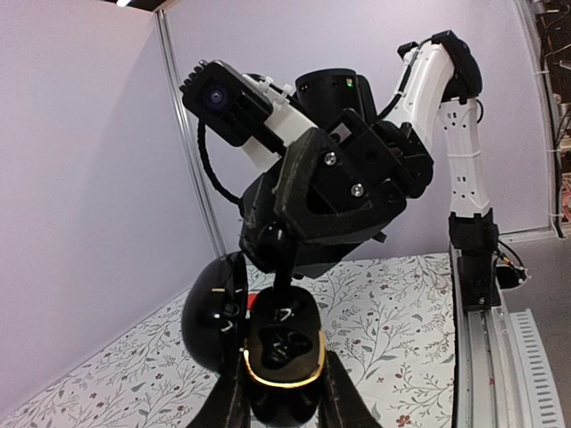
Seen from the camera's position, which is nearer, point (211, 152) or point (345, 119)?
point (345, 119)

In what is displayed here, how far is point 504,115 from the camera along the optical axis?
55.3 cm

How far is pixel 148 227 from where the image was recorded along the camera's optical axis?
804 millimetres

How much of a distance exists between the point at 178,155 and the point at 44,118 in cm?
45.6

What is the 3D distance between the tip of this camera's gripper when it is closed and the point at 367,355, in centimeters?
38.3

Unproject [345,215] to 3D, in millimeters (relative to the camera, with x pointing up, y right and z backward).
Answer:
(-2, 29, -138)

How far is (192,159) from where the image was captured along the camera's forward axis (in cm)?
97.1

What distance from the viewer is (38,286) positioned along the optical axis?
503 millimetres

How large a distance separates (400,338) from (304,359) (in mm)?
426

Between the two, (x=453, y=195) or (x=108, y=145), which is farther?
(x=108, y=145)

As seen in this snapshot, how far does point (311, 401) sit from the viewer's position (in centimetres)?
6.8

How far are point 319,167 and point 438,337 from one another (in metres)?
0.394

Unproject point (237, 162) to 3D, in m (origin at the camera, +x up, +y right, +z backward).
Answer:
(0.144, -0.138, -0.915)

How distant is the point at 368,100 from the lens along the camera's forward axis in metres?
0.264

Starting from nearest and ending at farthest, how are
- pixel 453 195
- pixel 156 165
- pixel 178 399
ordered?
pixel 178 399, pixel 453 195, pixel 156 165

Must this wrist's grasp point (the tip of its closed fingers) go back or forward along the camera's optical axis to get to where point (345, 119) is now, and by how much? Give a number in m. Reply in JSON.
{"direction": "forward", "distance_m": 0.079}

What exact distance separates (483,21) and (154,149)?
95.2cm

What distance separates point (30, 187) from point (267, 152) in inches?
25.17

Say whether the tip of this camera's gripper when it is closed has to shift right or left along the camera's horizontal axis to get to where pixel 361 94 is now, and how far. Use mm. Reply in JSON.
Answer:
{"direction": "right", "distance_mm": 68}

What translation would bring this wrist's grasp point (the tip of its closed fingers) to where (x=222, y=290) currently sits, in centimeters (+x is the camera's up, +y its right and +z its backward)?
(2.9, -1.8, 0.9)

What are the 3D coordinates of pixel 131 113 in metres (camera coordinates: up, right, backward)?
(0.280, -0.440, -0.782)

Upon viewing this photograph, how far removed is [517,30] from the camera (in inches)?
18.52

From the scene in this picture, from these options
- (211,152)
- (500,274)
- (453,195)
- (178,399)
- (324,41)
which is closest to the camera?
(178,399)

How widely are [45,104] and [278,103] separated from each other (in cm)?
69.9

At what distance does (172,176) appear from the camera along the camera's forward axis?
90.5cm

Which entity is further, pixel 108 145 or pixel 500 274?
pixel 108 145

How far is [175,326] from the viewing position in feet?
2.097
